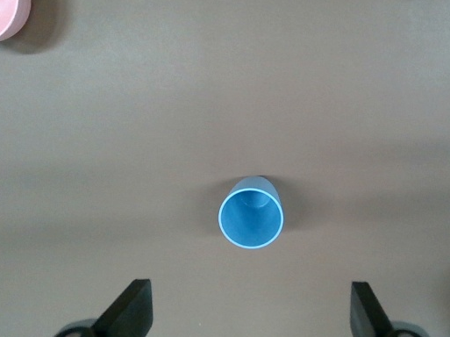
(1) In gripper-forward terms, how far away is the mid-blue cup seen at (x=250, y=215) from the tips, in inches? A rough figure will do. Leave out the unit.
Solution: 13
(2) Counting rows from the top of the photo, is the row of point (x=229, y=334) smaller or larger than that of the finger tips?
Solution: larger
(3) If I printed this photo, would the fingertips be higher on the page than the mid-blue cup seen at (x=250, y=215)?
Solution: no
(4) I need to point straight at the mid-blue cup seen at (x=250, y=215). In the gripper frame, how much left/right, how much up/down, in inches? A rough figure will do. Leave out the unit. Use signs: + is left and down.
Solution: [1, 2]
